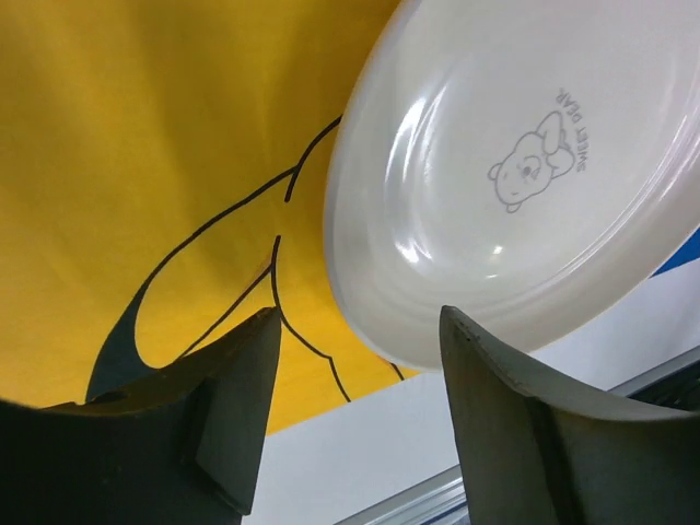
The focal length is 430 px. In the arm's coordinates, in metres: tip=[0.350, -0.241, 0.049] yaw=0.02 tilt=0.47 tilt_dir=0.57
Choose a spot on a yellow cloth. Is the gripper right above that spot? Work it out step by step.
Yellow cloth: pixel (149, 112)
Going straight down, the gripper lands at: (355, 313)
Error right in the image ≈ -0.048 m
Error up in the image ≈ 0.070 m
Image right, in the arm's axes = (cos(yaw), sin(yaw)) = (cos(0.02), sin(0.02)) = (1.000, 0.020)
Image up, in the arm's axes = (-sin(yaw), cos(yaw)) = (-0.020, 1.000)
Move = error right · image right + error up · image up = -0.048 · (1.000, 0.020) + 0.070 · (-0.020, 1.000) = (-0.049, 0.069) m
Target = tip + move = (0.350, -0.241) + (-0.049, 0.069) = (0.301, -0.172) m
Distance to move = √((-0.049)² + 0.069²) = 0.085 m
Lined up (within 0.02 m)? 0.085 ≥ 0.02, so no
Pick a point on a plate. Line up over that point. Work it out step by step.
Plate: pixel (514, 177)
Going straight down, the gripper lands at: (355, 313)
Error right in the image ≈ 0.080 m
Error up in the image ≈ 0.027 m
Image right, in the arm's axes = (cos(yaw), sin(yaw)) = (cos(0.02), sin(0.02)) = (1.000, 0.020)
Image up, in the arm's axes = (-sin(yaw), cos(yaw)) = (-0.020, 1.000)
Move = error right · image right + error up · image up = 0.080 · (1.000, 0.020) + 0.027 · (-0.020, 1.000) = (0.079, 0.029) m
Target = tip + move = (0.350, -0.241) + (0.079, 0.029) = (0.429, -0.212) m
Distance to move = √(0.079² + 0.029²) = 0.084 m
Lined up already (within 0.02 m)? 0.084 ≥ 0.02, so no
